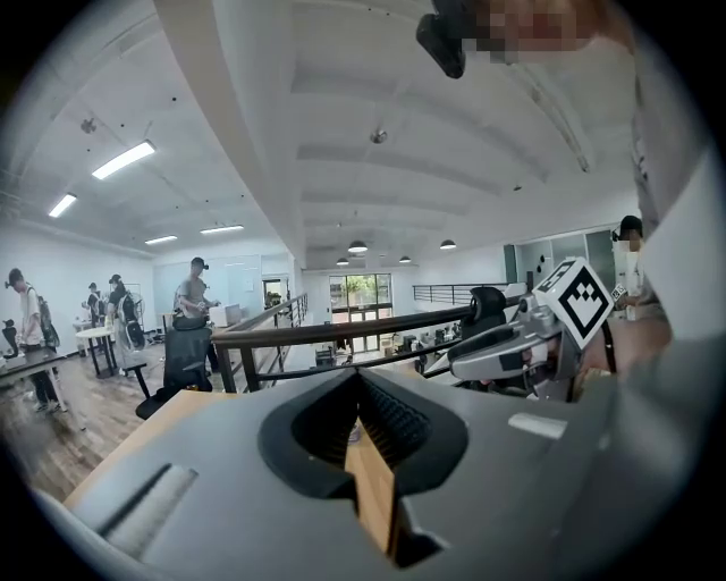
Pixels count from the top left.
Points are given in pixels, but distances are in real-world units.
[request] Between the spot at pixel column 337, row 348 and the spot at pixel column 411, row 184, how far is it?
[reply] about 7.873 m
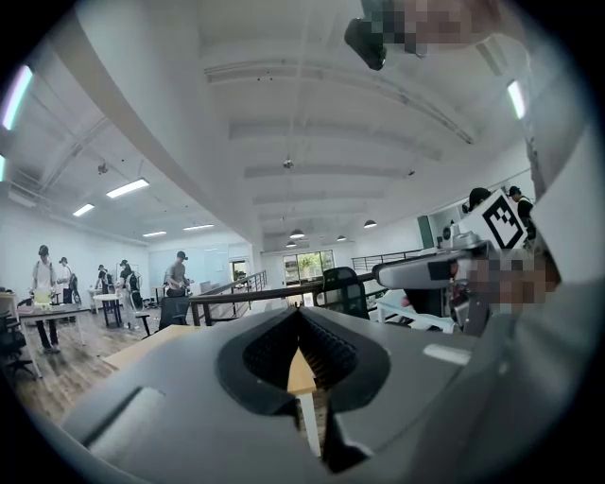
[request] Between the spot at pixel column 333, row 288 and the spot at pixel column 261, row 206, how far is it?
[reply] about 5.073 m
